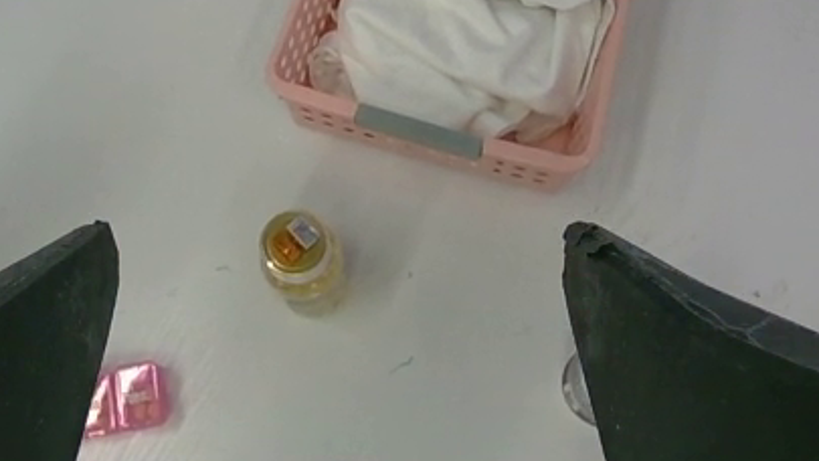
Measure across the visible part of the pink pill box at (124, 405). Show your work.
Real span ~ 3.9 cm
Edges: (118, 368), (129, 432)
Span in the image = sqrt((129 - 118)**2 + (432 - 368)**2) = 65 px
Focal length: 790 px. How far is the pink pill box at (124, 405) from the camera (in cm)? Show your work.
Distance = focal length * real span / span in the image = 790 * 3.9 / 65 = 47.4 cm
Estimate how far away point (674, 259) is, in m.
0.520
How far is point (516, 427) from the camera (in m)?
0.487
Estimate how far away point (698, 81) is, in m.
0.567
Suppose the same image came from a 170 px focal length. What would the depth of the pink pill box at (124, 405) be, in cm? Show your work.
Distance = focal length * real span / span in the image = 170 * 3.9 / 65 = 10.2 cm
